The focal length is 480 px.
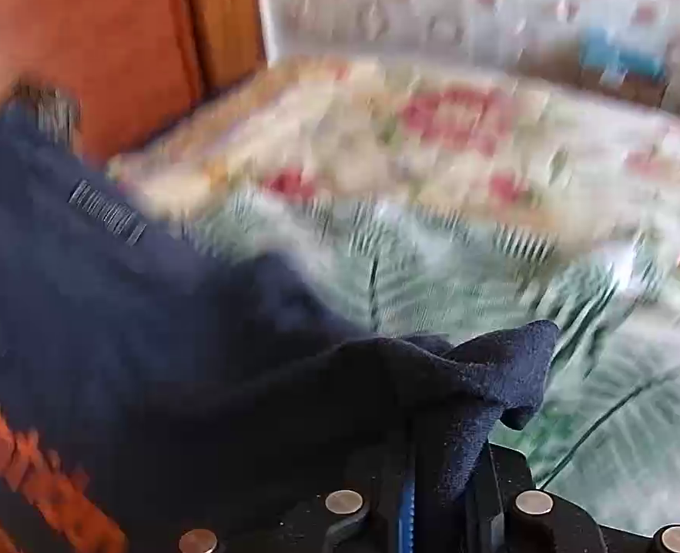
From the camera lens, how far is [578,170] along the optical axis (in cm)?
82.5

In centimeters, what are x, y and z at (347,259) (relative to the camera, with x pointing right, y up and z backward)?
(0.9, 2.1, -61.9)

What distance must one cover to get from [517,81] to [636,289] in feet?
2.633

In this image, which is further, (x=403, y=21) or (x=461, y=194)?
(x=403, y=21)

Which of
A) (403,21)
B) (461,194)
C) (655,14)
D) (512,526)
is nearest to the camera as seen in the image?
(512,526)

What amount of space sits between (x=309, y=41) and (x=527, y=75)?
0.982m

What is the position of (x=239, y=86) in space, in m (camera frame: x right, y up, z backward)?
(-0.275, 0.489, -1.193)

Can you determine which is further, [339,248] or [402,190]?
[402,190]

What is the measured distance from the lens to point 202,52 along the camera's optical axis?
1193 mm

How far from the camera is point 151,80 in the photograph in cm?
108.6

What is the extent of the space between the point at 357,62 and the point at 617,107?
0.697m

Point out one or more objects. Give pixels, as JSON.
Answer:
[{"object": "leaf-print sheet", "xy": [594, 382]}]

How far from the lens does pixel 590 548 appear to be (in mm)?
61

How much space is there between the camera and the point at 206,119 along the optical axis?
41.99 inches

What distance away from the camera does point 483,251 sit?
2.005 feet

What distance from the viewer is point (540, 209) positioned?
0.745 m

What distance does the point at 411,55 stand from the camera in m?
1.850

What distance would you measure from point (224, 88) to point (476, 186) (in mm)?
760
